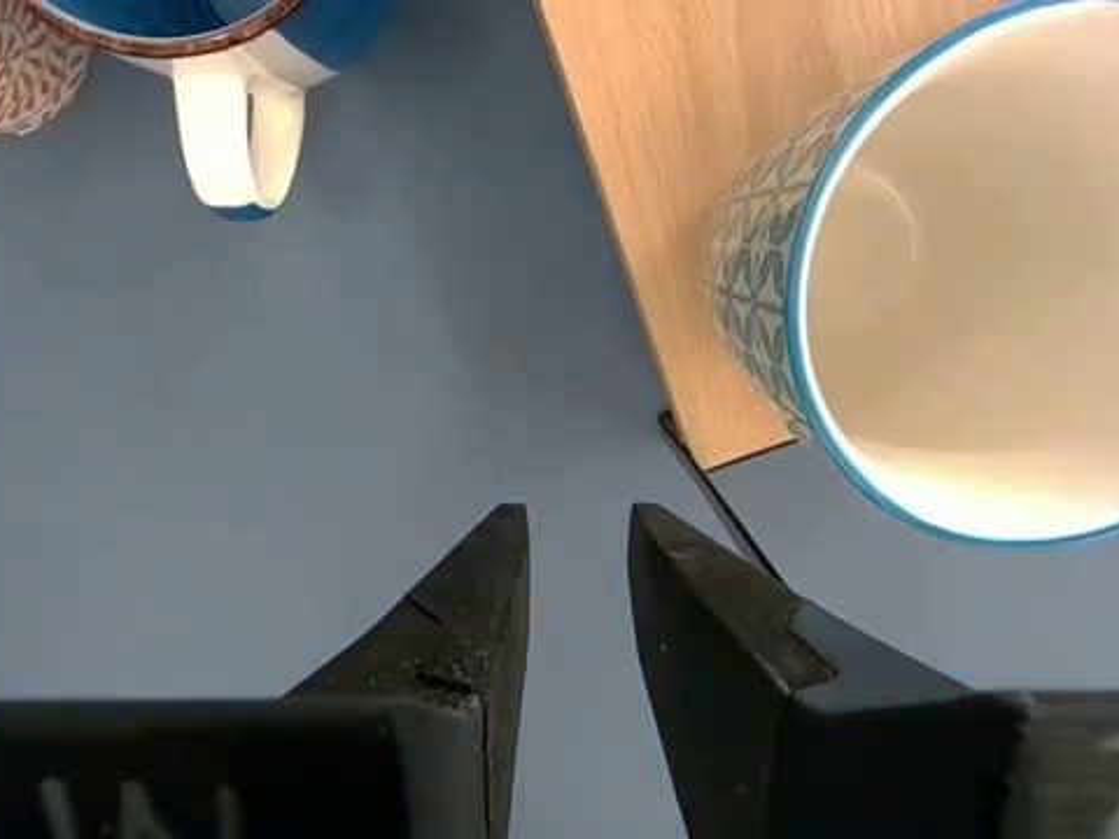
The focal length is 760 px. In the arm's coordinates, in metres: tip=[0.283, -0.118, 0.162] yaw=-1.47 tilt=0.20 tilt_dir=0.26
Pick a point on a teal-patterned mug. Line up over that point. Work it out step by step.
Teal-patterned mug: pixel (1015, 278)
Where the gripper would land: (573, 397)
Gap right in the picture ≈ 0.100 m
Gap up in the picture ≈ 0.041 m
Picture right, in the arm's axes = (cos(yaw), sin(yaw)) = (cos(-1.47), sin(-1.47)) = (0.101, -0.995)
Picture up, in the arm's axes = (-sin(yaw), cos(yaw)) = (0.995, 0.101)
Move = gap right × picture right + gap up × picture up = 0.100 × (0.101, -0.995) + 0.041 × (0.995, 0.101) = (0.051, -0.095) m
Goal = tip + move = (0.283, -0.118) + (0.051, -0.095) = (0.334, -0.213) m
Distance to move = √(0.051² + (-0.095)²) = 0.108 m
Already lined up (within 0.02 m)? 0.108 ≥ 0.02, so no
